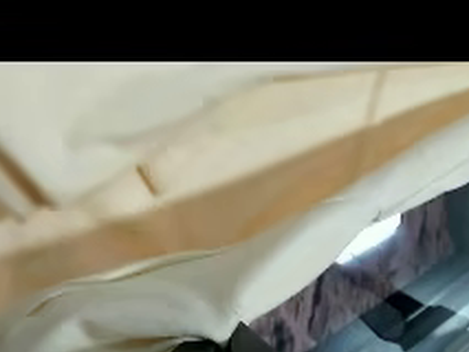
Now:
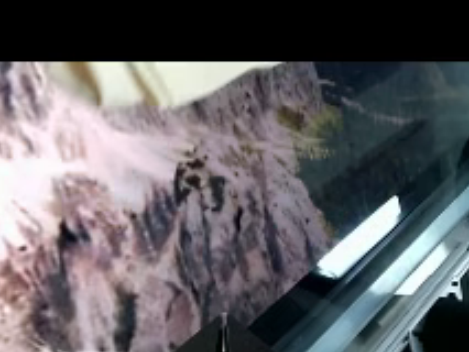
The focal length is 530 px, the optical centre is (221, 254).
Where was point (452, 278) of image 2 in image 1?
out of view
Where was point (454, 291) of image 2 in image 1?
out of view
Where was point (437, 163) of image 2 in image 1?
out of view
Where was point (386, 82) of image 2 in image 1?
out of view
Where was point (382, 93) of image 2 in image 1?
out of view
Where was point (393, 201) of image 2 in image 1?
out of view
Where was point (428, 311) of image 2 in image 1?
out of view
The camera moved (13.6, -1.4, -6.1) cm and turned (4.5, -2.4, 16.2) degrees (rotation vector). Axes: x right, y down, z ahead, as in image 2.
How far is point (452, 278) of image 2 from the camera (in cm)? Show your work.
Same point in image 1: out of view, so can't triangulate
Depth ~ 81.1 cm
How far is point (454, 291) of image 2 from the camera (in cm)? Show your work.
Same point in image 1: out of view, so can't triangulate
Depth ~ 81.2 cm
